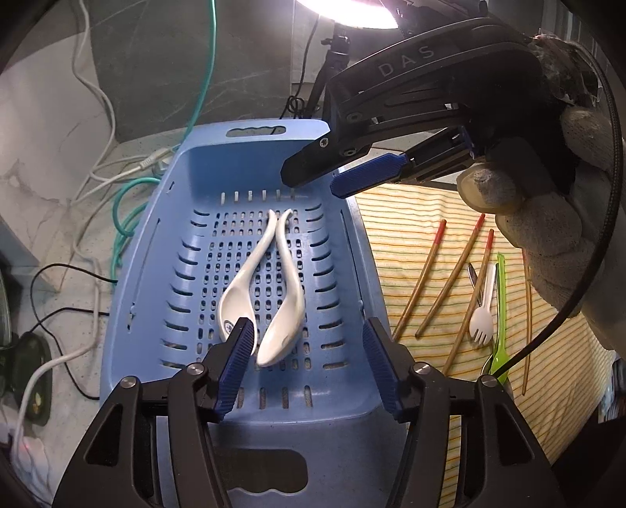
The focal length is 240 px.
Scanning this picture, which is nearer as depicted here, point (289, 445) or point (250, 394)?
point (289, 445)

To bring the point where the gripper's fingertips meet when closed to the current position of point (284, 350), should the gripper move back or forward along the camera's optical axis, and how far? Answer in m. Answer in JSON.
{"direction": "forward", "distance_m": 0.037}

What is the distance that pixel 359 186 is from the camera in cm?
16.2

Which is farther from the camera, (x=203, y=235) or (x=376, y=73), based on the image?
(x=203, y=235)

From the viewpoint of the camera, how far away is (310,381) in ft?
0.578

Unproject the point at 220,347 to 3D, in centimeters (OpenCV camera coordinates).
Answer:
(-3.7, 3.7, 9.2)

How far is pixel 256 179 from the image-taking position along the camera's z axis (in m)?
0.279

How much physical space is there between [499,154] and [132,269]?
0.228m

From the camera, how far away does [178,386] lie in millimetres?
65

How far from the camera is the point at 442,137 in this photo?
0.121m

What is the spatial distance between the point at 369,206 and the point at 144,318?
0.803ft

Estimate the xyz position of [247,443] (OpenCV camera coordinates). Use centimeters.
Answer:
(-3.0, 9.1, 9.1)

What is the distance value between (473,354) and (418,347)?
0.202ft

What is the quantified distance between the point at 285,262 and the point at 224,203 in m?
0.129

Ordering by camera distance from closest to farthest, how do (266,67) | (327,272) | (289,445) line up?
(289,445) → (327,272) → (266,67)

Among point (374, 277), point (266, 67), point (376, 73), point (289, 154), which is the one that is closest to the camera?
point (376, 73)

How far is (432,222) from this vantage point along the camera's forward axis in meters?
0.252

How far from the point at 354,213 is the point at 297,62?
403 millimetres

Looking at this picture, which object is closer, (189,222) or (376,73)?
(376,73)

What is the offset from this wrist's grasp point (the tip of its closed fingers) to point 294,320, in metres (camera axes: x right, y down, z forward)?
(-0.010, 0.011, 0.049)

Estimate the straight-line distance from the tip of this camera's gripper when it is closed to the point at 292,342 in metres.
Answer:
0.051

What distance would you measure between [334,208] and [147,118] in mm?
395

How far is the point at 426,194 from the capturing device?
27.7cm

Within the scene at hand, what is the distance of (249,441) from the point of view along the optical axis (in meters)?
0.092

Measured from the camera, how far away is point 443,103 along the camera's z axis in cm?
6.9

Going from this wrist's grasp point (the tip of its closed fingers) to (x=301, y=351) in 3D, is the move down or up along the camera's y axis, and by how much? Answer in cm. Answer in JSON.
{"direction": "down", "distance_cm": 4.1}

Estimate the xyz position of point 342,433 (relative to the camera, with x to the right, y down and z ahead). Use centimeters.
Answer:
(1.7, 8.7, 9.7)
